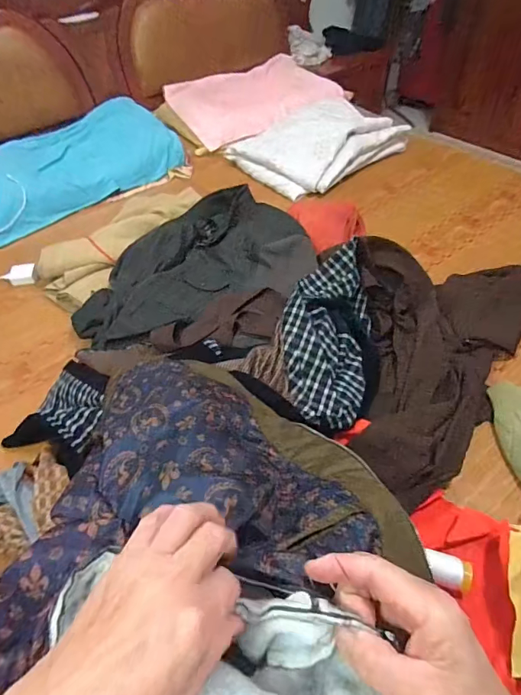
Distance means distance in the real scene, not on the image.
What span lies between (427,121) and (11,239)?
2.204 m

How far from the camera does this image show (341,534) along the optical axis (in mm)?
341

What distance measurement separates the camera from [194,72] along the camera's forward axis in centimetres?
172.1

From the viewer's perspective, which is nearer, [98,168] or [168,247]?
[168,247]

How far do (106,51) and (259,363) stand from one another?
1518 mm

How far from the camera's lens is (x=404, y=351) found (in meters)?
0.795

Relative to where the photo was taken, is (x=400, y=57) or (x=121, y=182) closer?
(x=121, y=182)

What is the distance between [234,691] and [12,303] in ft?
3.384

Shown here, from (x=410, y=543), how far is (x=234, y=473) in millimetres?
171

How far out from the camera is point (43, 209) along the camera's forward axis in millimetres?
1269

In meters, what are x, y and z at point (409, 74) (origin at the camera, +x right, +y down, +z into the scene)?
(0.793, -1.458, 2.287)

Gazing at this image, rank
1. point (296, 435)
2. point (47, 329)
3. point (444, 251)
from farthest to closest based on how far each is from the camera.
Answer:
point (444, 251), point (47, 329), point (296, 435)

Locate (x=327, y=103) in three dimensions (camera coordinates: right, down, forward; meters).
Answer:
(0.251, -0.918, 1.612)

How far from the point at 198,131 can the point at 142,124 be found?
0.202 m

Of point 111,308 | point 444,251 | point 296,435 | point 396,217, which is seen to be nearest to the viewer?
point 296,435

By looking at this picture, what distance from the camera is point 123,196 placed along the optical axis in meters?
1.366

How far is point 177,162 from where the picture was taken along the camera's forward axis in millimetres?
1414

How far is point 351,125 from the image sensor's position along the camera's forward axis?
4.412ft

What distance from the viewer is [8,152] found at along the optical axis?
1341 millimetres

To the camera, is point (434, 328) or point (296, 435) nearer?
point (296, 435)

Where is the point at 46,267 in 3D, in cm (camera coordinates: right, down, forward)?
(-51.1, -19.1, 102.5)

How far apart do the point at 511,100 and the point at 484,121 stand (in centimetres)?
14.8

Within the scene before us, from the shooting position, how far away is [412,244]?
1.159 meters
